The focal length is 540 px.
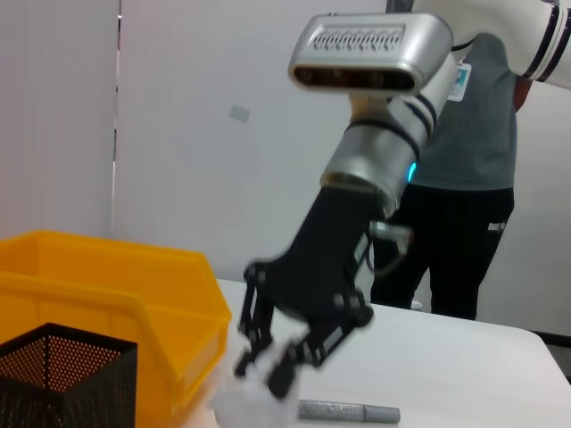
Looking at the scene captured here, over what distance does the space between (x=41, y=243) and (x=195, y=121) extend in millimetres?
353

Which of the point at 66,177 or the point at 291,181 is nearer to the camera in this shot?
the point at 66,177

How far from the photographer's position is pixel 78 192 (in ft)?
2.503

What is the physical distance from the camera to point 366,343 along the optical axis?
0.656 m

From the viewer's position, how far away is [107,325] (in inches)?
16.43

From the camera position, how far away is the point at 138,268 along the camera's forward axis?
0.543m

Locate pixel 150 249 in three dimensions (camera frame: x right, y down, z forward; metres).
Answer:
(-0.128, 0.033, 0.542)

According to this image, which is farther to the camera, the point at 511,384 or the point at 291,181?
the point at 291,181

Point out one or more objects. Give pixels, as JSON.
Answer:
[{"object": "person", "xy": [464, 177]}, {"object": "ball", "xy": [239, 406]}]

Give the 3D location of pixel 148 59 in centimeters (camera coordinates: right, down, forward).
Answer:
(-20.0, -24.1, 83.7)

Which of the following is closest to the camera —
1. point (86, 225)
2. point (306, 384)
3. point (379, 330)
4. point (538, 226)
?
point (306, 384)

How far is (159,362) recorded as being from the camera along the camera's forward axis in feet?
1.349

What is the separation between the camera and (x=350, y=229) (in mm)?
359

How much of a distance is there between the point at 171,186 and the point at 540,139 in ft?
6.715

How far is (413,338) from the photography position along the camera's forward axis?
68.9 centimetres

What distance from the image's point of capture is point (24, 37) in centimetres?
59.0

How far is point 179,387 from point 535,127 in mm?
2373

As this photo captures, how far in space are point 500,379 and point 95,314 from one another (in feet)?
1.433
